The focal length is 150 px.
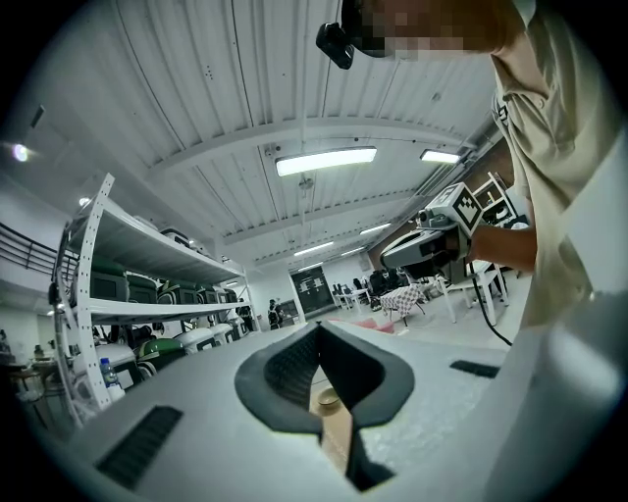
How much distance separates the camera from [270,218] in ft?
9.498

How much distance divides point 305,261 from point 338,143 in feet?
12.576

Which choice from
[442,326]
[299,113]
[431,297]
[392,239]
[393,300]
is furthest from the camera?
[392,239]

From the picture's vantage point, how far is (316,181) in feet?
7.749

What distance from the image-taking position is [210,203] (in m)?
1.902

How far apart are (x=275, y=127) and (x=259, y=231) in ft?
6.918

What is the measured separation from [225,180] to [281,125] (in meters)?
1.020

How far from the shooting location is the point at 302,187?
1801 millimetres

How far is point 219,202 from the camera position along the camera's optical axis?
77.55 inches

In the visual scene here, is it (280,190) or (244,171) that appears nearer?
(244,171)

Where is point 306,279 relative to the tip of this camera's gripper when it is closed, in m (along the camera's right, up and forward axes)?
(-0.344, -1.153, 5.396)

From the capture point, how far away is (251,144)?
118.3cm

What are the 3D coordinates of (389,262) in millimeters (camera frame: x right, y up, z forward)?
(120, -23, 227)

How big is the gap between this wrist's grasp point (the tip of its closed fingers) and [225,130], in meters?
1.791

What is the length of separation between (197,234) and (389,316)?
4.355m

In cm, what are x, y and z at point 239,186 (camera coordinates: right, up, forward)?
(-106.3, 86.5, 187.0)

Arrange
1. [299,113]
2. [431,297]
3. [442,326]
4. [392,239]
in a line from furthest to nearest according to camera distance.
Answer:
[392,239]
[431,297]
[442,326]
[299,113]

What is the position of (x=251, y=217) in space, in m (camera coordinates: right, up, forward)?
(-1.200, 0.583, 2.632)

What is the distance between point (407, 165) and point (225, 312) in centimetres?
430.5

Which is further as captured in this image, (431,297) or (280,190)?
(431,297)

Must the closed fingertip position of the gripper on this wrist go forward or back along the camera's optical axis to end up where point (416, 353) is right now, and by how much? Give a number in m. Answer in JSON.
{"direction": "back", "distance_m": 0.063}

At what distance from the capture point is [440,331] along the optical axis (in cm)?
169.5

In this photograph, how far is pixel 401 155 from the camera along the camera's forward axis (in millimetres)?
2241

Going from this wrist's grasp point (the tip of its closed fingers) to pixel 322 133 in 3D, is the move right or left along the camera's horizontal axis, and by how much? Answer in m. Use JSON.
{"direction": "right", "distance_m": 0.063}

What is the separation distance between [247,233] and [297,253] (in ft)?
5.679

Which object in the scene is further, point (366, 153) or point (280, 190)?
point (280, 190)

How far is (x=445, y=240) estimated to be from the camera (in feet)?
0.642
